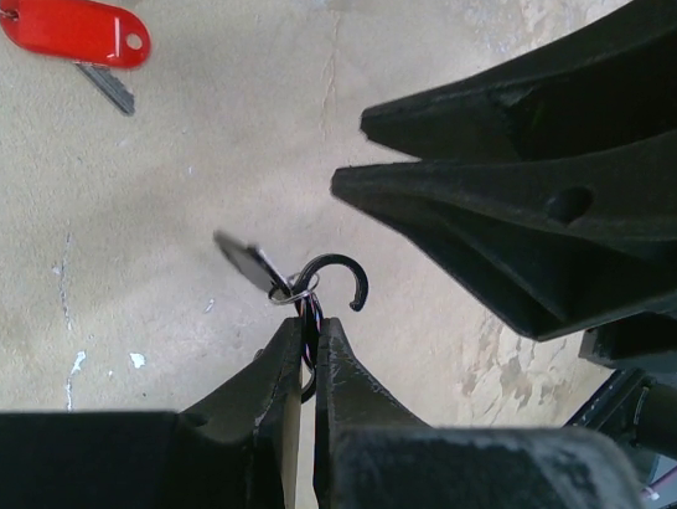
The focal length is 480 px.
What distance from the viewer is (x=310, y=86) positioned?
232 mm

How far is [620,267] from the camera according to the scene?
109 millimetres

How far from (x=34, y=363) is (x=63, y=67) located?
0.109 m

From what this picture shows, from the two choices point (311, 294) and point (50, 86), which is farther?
point (50, 86)

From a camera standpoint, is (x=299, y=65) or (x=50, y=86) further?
(x=299, y=65)

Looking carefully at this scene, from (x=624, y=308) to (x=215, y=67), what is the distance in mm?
178

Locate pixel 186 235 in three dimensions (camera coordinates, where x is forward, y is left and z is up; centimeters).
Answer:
(20.6, 6.5, 0.8)

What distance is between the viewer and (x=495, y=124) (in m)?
0.133

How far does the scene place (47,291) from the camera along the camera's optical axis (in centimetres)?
17.8

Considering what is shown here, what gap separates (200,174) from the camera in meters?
0.206

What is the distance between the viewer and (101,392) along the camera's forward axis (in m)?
0.193

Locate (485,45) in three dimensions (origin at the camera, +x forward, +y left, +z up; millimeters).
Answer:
(299, -92, 131)

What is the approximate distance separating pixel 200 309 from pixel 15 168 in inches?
3.47

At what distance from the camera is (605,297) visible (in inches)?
4.37

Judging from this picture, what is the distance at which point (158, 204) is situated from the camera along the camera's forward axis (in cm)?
19.7

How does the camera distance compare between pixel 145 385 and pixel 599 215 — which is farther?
pixel 145 385

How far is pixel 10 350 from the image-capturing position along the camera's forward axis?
17.3 cm

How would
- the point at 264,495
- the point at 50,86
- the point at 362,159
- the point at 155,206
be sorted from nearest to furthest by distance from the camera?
1. the point at 264,495
2. the point at 50,86
3. the point at 155,206
4. the point at 362,159

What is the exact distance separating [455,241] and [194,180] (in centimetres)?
11.6

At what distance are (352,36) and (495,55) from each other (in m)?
0.114

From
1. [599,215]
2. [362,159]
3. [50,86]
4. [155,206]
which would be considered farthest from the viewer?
[362,159]

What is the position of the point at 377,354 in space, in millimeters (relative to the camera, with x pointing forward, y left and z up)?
(275, -22, -57)

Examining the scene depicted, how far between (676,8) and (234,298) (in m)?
0.185
